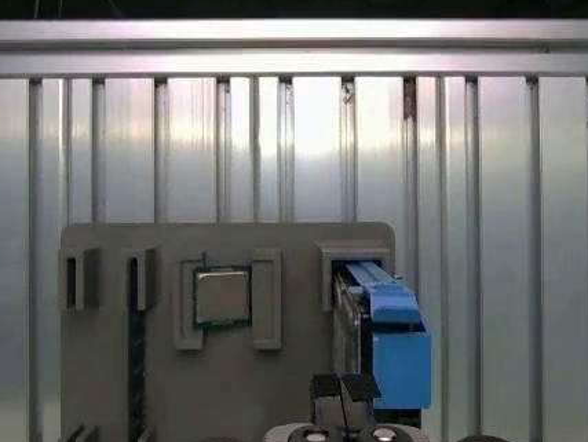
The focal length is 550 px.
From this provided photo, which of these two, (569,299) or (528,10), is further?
(528,10)

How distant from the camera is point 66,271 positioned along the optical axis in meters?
0.32

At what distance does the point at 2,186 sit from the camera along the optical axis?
349 millimetres

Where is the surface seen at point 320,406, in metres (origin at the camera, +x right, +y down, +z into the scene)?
(0.007, 0.048, 0.144)

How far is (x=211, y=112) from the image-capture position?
34.7cm

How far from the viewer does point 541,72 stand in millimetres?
346

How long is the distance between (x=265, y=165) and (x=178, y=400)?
6.10 inches

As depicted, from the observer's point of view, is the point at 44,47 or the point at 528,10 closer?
the point at 44,47

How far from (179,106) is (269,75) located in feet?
0.20

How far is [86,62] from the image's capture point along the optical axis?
34.5cm

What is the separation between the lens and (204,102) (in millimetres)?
347

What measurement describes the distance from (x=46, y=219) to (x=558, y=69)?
0.34 meters

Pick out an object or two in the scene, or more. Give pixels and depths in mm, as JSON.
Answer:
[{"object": "small square CPU chip", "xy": [222, 296], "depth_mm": 333}, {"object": "disk", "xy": [387, 328], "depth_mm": 194}]

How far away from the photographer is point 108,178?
349 millimetres

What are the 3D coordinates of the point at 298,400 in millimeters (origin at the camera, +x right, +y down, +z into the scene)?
(3, 110, 344)

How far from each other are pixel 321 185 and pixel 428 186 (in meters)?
0.07

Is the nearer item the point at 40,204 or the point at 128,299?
the point at 128,299

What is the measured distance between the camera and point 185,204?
35.0cm
